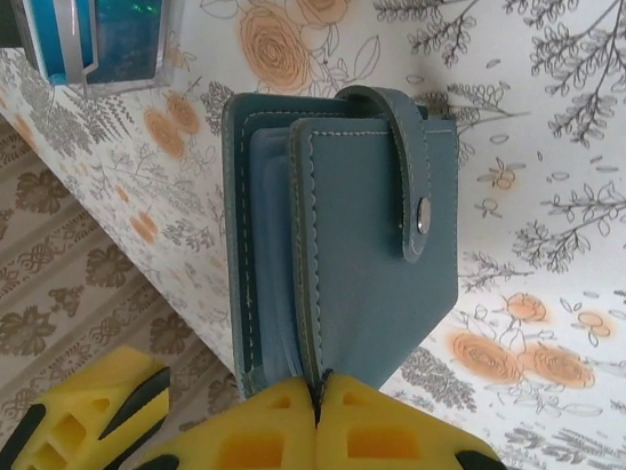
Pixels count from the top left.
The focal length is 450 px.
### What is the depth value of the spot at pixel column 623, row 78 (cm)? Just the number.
12.1

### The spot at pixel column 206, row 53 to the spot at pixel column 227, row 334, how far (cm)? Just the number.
40.2

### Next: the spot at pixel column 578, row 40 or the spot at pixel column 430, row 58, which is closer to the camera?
spot at pixel column 578, row 40

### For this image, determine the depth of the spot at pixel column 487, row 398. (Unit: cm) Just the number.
27.3

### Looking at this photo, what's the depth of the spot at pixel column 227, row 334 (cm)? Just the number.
56.0

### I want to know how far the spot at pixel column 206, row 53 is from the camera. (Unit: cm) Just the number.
22.6

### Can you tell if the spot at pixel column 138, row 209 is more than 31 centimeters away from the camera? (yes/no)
yes

